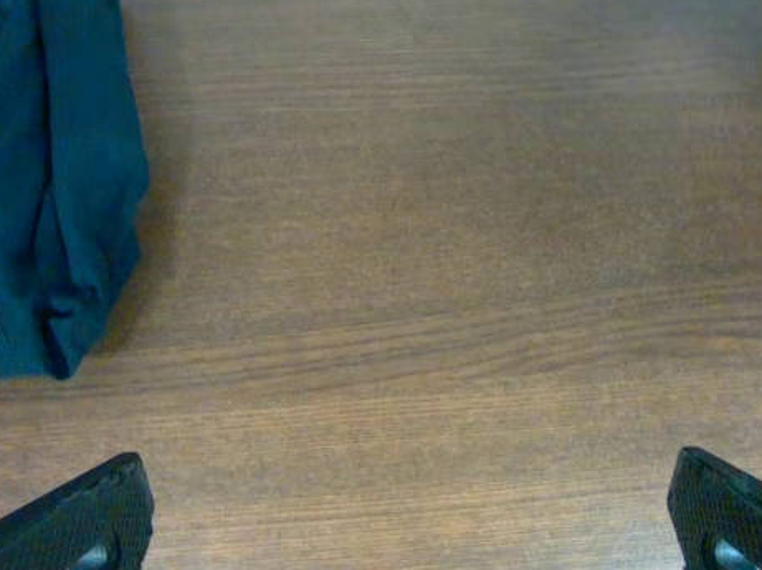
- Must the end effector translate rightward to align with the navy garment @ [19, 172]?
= No.
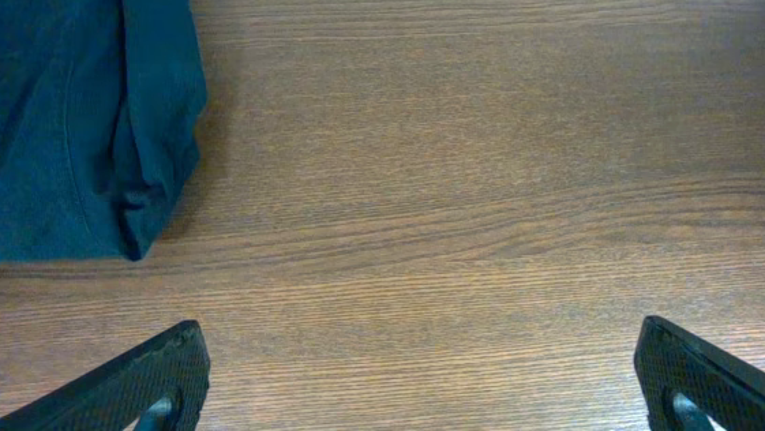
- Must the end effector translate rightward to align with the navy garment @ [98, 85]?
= No.
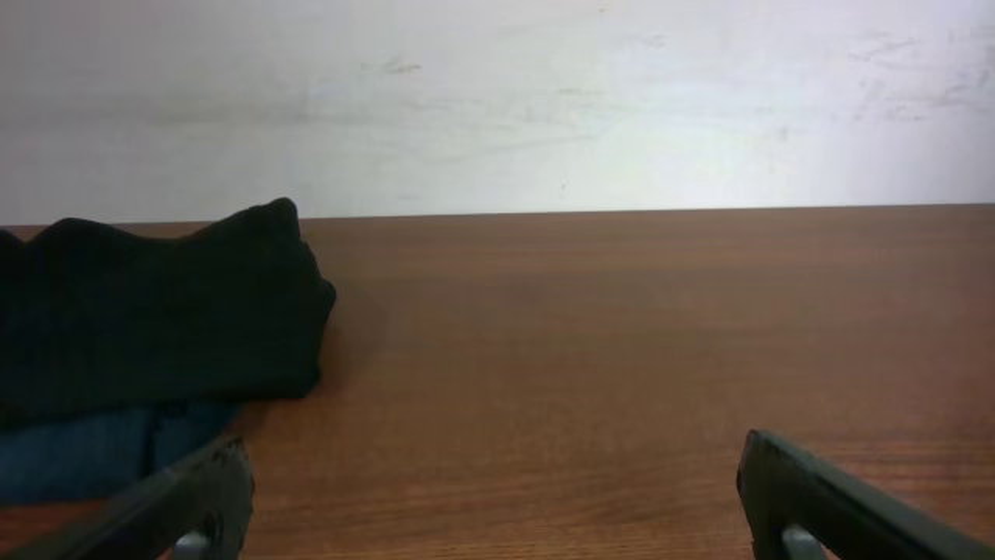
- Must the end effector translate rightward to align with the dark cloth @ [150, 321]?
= No.
